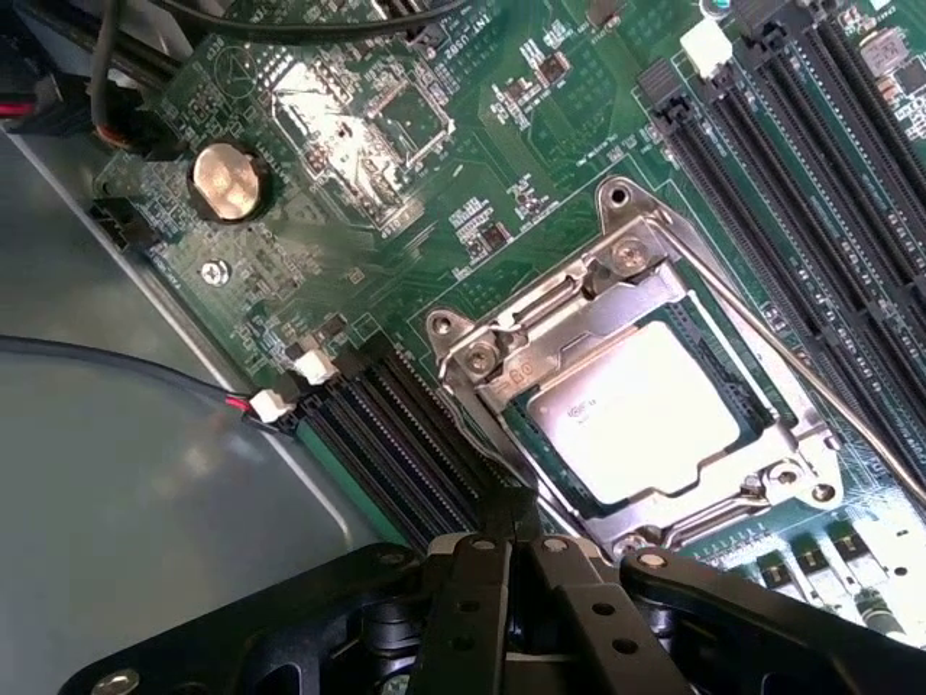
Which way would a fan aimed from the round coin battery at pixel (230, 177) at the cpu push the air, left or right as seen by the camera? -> right
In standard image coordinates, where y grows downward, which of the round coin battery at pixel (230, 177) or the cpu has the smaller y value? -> the round coin battery
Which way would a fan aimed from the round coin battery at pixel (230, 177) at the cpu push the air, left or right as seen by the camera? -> right
